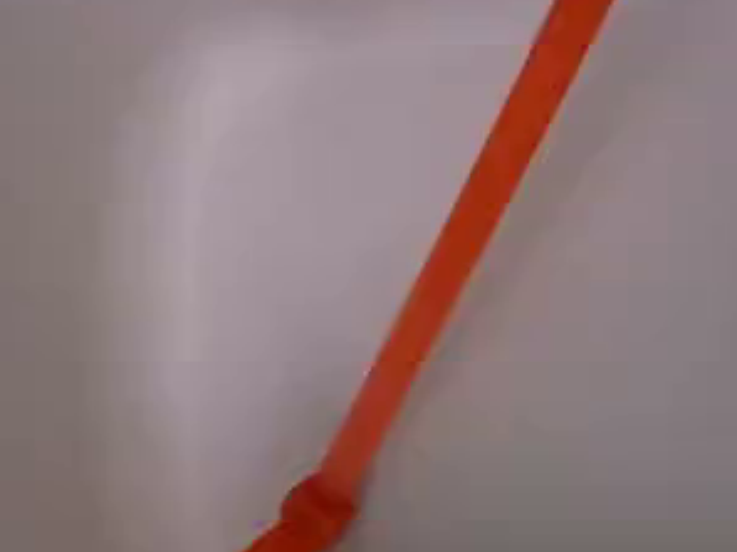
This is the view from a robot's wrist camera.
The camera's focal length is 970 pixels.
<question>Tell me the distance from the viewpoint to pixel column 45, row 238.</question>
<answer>approximately 14.8 cm</answer>
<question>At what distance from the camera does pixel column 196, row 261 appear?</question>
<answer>approximately 15.8 cm</answer>
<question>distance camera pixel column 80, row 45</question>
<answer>approximately 14.2 cm</answer>
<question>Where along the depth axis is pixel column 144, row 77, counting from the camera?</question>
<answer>approximately 15.4 cm</answer>
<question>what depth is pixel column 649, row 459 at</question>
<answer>approximately 13.4 cm</answer>
